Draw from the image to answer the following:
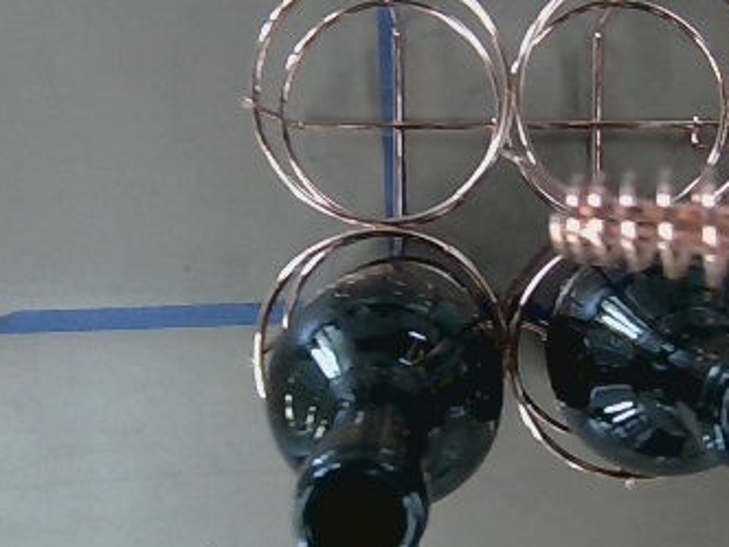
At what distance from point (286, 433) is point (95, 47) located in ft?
0.79

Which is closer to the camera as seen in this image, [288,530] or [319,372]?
[319,372]

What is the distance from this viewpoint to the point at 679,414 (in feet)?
0.78

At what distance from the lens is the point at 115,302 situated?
46.9 centimetres

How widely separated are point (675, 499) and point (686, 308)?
0.21 metres

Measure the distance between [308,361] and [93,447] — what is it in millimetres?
213

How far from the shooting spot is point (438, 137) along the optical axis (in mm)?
453

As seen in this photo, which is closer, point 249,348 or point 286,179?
point 286,179

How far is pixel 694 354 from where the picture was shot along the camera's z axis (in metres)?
0.23

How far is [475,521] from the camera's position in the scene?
45.9cm

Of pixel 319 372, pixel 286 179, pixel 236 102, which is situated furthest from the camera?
pixel 236 102

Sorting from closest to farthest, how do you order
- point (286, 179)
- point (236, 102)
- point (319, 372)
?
point (319, 372)
point (286, 179)
point (236, 102)

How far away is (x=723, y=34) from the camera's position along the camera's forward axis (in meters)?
0.44

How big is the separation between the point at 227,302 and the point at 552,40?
184 millimetres

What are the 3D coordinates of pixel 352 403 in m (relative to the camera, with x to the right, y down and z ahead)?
(-0.003, 0.033, 0.263)

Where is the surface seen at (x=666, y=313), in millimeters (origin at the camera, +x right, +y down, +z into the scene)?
(81, 10, 269)

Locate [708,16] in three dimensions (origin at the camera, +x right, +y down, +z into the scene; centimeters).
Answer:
(14.9, -11.2, 43.9)

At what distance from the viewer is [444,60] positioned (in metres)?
0.45

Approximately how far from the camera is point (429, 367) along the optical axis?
283 millimetres

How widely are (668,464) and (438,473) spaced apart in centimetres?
6.7

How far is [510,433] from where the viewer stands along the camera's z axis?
0.46 m
